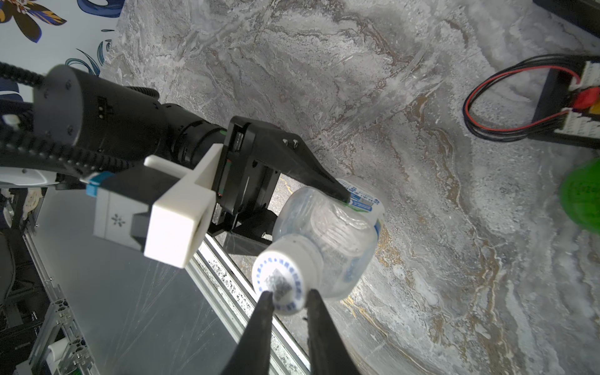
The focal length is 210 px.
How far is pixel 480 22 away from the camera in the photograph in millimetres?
221

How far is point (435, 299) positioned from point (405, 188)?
12.2 cm

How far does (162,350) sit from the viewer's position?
0.41 m

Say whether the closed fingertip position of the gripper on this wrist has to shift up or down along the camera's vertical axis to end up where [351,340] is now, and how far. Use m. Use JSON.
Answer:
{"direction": "down", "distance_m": 0.141}

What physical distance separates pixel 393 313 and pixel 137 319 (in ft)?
1.64

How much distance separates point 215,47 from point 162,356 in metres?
0.55

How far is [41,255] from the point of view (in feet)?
2.07

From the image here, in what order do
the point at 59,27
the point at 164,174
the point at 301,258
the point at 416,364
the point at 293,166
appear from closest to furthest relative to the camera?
the point at 301,258 < the point at 164,174 < the point at 293,166 < the point at 416,364 < the point at 59,27

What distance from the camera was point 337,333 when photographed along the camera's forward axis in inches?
2.75

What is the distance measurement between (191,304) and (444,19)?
53.5cm

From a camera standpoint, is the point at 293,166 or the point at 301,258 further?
the point at 293,166

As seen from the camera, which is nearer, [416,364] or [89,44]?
[416,364]

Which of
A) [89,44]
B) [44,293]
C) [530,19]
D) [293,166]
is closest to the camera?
[293,166]

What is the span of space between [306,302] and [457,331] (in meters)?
0.25

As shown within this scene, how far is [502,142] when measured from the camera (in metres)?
0.20

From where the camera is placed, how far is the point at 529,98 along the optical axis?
0.21m

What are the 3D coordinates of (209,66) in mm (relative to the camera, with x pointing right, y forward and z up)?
(-141, 367, 190)

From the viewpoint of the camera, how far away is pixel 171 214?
94mm

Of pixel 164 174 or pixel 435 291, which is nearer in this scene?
pixel 164 174

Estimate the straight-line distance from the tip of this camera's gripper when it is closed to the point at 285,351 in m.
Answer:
0.29

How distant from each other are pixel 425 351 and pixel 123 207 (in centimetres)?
32.4

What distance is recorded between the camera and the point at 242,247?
0.559 ft

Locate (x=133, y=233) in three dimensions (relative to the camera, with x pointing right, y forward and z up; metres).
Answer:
(-0.073, 0.098, -0.022)

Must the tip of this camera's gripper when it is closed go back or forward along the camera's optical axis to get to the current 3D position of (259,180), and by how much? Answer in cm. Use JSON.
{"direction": "forward", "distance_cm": 9.5}

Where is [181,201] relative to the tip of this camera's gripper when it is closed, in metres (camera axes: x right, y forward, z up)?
(-0.053, 0.005, 0.043)

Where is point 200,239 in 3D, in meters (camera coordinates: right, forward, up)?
(-0.048, 0.111, -0.027)

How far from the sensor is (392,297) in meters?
0.26
